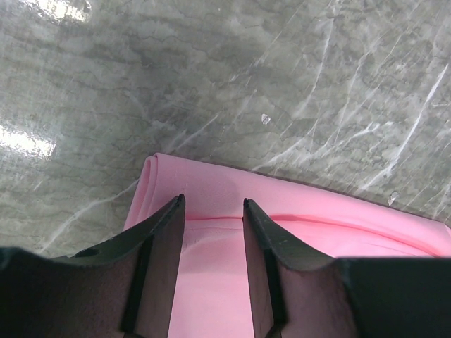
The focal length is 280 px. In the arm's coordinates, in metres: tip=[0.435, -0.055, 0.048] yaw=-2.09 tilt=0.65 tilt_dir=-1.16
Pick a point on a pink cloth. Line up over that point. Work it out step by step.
Pink cloth: pixel (342, 225)
Going straight down, the gripper lands at: (196, 182)
Gap right in the image ≈ 0.133 m
Gap up in the image ≈ -0.064 m
Image right, in the arm's axes = (cos(yaw), sin(yaw)) = (cos(-2.09), sin(-2.09)) = (-0.496, -0.868)
Image up, in the arm's axes = (-sin(yaw), cos(yaw)) = (0.868, -0.496)
Move = gap right · image right + gap up · image up = 0.133 · (-0.496, -0.868) + (-0.064) · (0.868, -0.496) = (-0.122, -0.084) m
Goal = tip + move = (0.435, -0.055) + (-0.122, -0.084) = (0.313, -0.139) m
Distance to move = √((-0.122)² + (-0.084)²) = 0.148 m
Lined up to begin with (within 0.02 m)? 0.148 ≥ 0.02, so no
